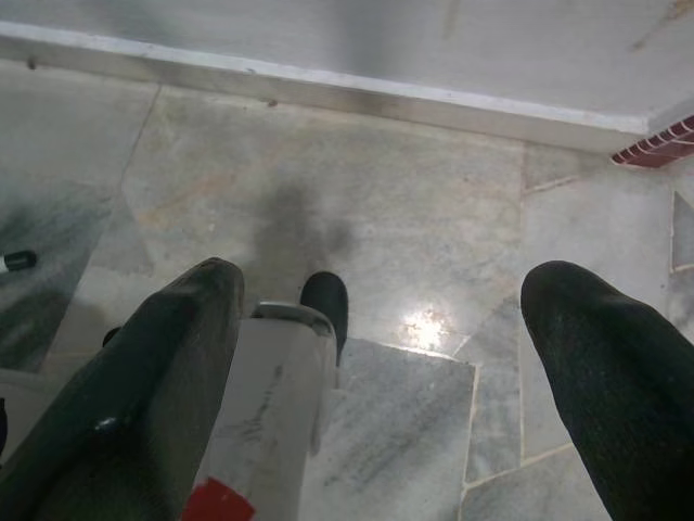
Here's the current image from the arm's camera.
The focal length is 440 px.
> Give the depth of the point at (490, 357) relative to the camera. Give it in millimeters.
613 millimeters
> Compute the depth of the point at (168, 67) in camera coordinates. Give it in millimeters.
613 millimeters
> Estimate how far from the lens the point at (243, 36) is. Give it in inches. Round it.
20 inches
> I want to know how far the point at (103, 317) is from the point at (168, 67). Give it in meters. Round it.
0.38 meters
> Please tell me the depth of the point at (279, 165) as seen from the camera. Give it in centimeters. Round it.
65 centimeters
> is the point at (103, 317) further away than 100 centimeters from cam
No
